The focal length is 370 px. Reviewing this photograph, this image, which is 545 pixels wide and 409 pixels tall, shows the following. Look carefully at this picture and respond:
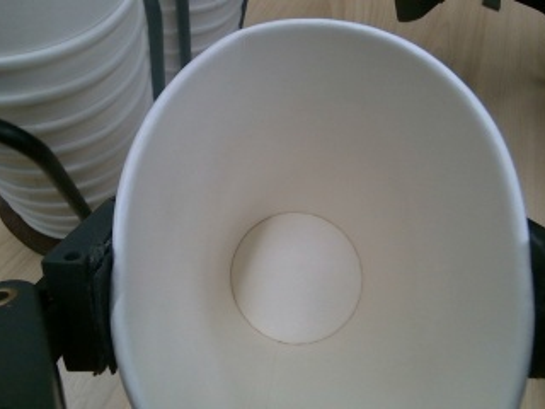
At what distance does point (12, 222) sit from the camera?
0.669 ft

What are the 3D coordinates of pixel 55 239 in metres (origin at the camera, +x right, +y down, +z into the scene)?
(-0.121, 0.019, 0.200)

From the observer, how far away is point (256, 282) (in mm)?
150

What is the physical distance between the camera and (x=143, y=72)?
0.491 ft

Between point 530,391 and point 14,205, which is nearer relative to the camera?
point 14,205

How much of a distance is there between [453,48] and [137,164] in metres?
0.404

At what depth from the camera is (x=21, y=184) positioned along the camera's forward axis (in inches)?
5.90

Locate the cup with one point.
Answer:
(298, 224)

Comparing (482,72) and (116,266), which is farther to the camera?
(482,72)

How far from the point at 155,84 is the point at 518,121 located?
0.329 metres

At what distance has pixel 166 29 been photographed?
19.3cm

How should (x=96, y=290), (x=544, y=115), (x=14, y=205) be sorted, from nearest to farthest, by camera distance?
(x=96, y=290) < (x=14, y=205) < (x=544, y=115)

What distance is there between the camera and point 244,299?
14.7 centimetres

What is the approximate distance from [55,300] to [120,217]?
0.019 metres

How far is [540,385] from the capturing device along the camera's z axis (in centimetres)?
23.2

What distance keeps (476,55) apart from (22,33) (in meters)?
0.412

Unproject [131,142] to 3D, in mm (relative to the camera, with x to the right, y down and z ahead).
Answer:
(-63, -28, 163)

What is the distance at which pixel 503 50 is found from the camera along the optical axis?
398mm
